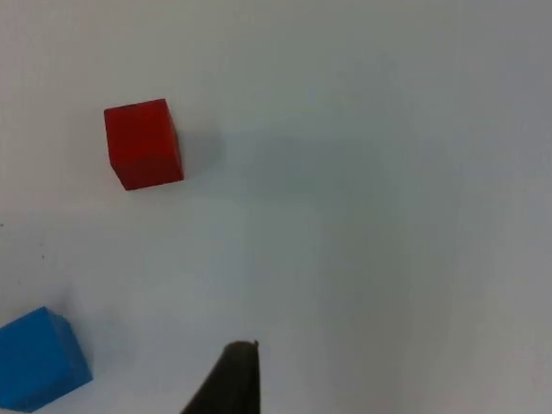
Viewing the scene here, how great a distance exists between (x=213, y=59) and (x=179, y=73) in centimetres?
3.4

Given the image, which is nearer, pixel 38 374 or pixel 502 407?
pixel 38 374

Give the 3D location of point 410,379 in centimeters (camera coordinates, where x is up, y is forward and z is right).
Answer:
(-12.6, 41.9, 9.8)

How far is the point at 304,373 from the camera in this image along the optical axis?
16.63 inches

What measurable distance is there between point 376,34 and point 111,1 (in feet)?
0.829

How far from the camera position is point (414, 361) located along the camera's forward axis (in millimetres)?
424

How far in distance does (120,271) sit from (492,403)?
0.964 feet

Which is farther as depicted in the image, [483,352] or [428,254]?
[428,254]

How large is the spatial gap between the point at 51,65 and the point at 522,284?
445mm

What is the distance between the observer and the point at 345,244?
1.517ft

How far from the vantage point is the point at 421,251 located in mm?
458

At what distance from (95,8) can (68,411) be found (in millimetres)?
367

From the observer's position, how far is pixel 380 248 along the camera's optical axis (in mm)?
460

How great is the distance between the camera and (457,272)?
1.477 feet

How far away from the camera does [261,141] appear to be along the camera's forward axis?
1.646 ft

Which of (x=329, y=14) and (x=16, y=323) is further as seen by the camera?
(x=329, y=14)

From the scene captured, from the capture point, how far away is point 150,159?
0.445 meters

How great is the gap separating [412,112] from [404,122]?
0.040ft

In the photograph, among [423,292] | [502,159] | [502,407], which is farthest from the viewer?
[502,159]

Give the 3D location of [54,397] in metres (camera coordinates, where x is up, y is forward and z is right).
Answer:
(-0.135, 0.412, -0.156)

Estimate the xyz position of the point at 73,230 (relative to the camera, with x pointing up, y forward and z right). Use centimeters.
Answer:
(-1.9, 47.2, -16.3)

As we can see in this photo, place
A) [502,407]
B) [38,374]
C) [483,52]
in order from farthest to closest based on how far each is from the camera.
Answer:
[483,52], [502,407], [38,374]

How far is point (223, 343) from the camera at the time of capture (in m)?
0.433
